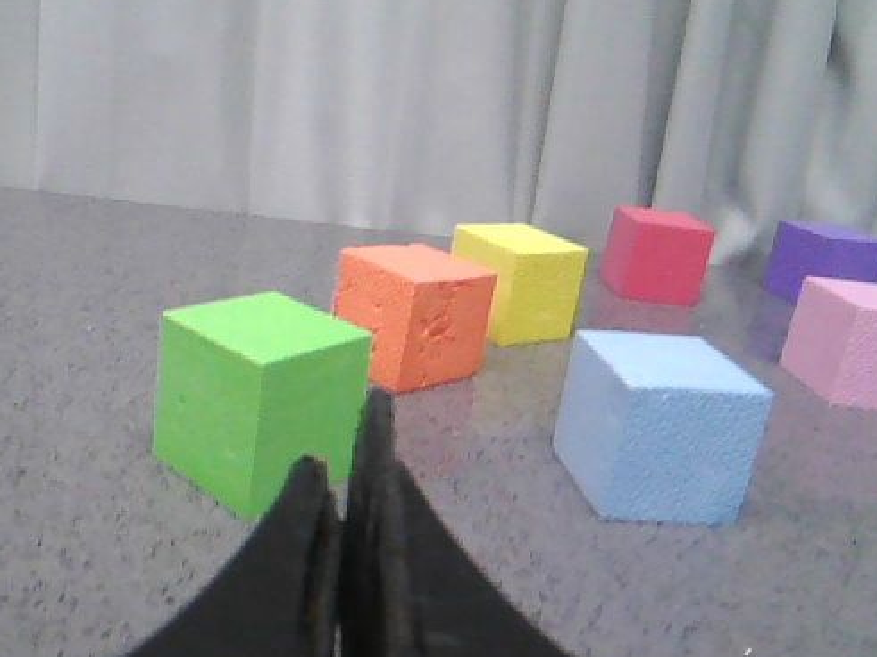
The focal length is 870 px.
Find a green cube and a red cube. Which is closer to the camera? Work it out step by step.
Green cube: at (263, 372), depth ≈ 30.5 cm
Red cube: at (656, 250), depth ≈ 66.4 cm
Depths: 30.5 < 66.4
Closer to the camera: green cube
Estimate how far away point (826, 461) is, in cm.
43.8
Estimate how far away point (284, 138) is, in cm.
76.8
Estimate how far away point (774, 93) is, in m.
0.776
